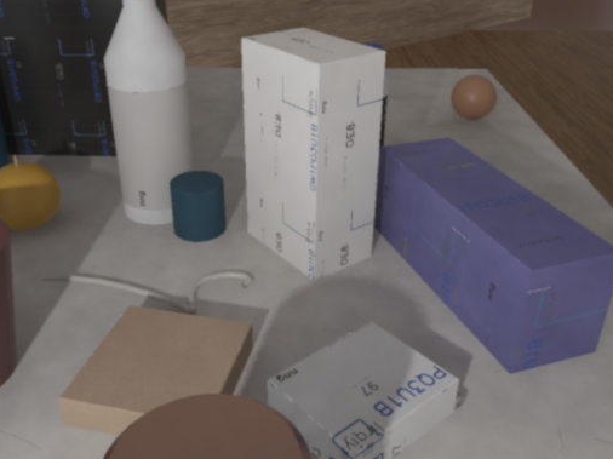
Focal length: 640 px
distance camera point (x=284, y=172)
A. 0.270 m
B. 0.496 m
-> B. 0.496 m
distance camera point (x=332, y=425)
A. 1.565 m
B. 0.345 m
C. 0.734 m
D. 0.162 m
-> B. 0.345 m
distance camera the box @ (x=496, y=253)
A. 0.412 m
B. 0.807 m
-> A. 0.412 m
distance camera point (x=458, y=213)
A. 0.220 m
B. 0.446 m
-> B. 0.446 m
